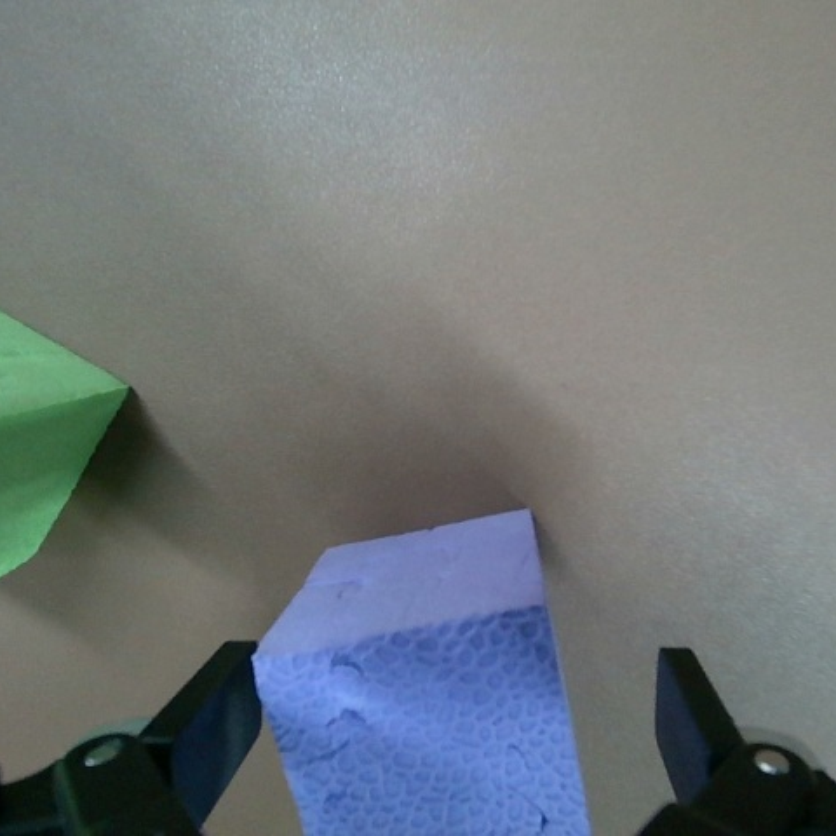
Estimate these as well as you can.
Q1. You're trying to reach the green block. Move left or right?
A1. Left.

